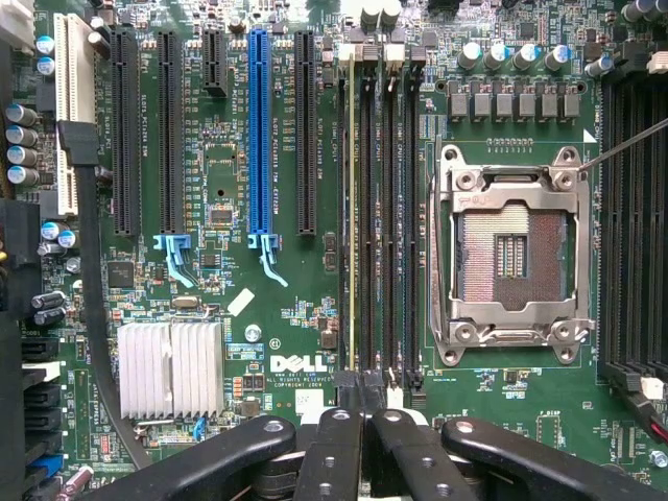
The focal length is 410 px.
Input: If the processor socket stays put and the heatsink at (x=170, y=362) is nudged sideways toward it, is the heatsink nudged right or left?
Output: right
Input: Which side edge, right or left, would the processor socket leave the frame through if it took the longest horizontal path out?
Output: left
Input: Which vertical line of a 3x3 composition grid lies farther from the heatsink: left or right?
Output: right
